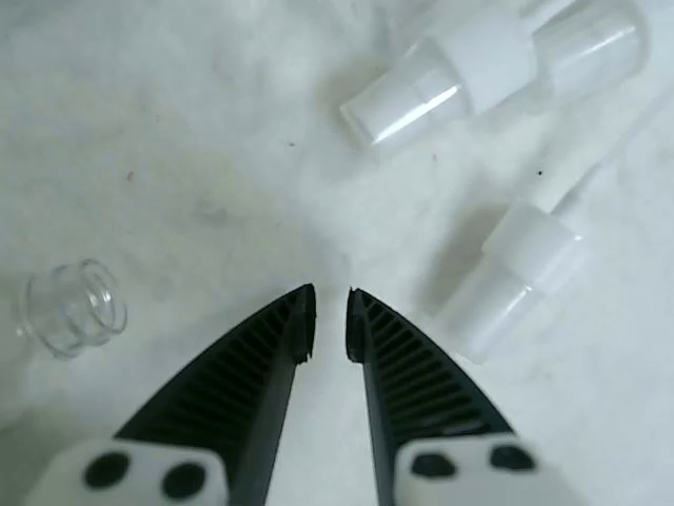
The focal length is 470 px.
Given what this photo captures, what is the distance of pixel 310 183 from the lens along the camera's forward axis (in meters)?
0.13

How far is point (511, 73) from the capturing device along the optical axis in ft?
0.38

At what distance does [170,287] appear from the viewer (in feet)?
0.44

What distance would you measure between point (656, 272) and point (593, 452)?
65 mm

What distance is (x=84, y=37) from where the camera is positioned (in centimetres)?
11.9

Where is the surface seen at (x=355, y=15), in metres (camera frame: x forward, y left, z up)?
(0.125, -0.002, 0.062)

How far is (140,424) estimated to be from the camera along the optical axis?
0.08 m

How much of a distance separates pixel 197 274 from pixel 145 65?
0.06 metres

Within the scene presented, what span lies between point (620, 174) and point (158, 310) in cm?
14.1

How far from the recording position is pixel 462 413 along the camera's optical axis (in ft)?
0.29

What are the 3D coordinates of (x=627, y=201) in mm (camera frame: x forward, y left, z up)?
(145, -85, 16)

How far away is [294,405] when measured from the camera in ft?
0.48

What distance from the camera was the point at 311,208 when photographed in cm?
13.4

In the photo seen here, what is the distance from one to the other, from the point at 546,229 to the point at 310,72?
0.244ft

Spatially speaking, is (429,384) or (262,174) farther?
(262,174)

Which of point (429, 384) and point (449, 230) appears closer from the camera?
point (429, 384)

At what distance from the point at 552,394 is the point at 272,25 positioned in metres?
0.14

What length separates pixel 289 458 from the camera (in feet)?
0.49

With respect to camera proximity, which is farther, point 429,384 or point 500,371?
point 500,371

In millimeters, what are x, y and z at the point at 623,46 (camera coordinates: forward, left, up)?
(115, -67, 50)

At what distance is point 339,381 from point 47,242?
9.0 centimetres
